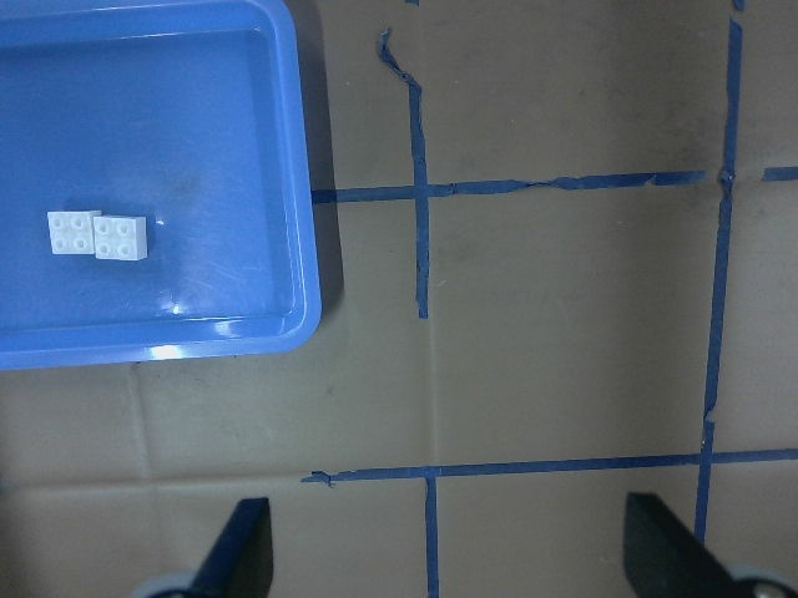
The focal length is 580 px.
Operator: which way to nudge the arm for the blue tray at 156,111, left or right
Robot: left
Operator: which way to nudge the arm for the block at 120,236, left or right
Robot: left
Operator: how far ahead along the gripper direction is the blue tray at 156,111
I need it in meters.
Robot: 0.298 m
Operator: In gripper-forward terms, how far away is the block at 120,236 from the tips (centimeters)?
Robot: 28.8 cm
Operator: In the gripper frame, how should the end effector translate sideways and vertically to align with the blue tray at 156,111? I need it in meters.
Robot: 0.198 m left, 0.168 m up
